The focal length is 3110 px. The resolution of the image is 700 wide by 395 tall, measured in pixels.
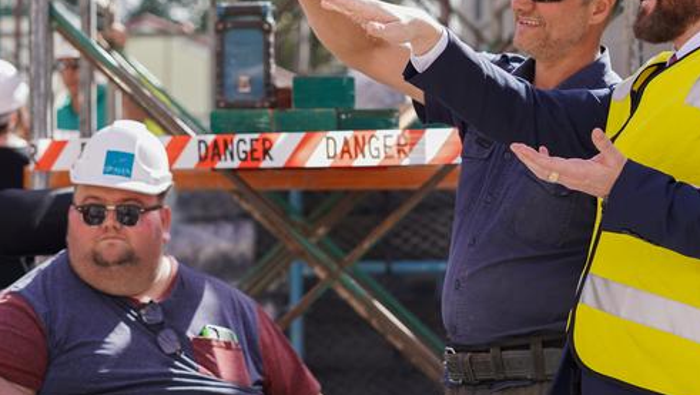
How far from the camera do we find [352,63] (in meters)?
7.79

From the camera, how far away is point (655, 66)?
614 centimetres

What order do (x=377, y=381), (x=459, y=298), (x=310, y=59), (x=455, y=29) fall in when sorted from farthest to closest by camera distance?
(x=310, y=59) > (x=455, y=29) > (x=377, y=381) > (x=459, y=298)

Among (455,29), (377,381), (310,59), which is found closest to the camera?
(377,381)

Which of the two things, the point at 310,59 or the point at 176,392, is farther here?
the point at 310,59

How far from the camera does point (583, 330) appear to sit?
18.9ft

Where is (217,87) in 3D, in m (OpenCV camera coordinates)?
(-0.49, -0.40, 11.47)

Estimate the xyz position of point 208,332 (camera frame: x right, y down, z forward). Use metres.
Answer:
(-0.40, 0.39, 8.89)

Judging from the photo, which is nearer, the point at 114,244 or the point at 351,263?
the point at 114,244

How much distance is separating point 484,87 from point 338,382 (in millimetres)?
9472

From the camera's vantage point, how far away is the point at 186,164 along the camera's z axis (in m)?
10.8

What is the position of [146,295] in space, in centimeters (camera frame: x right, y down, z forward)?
(-58, 28, 894)

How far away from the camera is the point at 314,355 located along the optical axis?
15475 millimetres

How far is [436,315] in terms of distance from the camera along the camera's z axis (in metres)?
15.3

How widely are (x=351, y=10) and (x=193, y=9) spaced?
6643cm

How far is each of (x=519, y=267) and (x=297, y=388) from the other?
7.13ft

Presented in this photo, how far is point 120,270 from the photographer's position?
29.0 ft

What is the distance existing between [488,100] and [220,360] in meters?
2.95

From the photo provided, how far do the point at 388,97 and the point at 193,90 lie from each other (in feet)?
173

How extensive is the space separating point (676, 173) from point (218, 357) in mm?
3495

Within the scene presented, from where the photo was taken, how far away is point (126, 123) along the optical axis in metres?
9.34

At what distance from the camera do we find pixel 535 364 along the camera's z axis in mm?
7091

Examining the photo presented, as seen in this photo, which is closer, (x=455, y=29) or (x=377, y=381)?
(x=377, y=381)
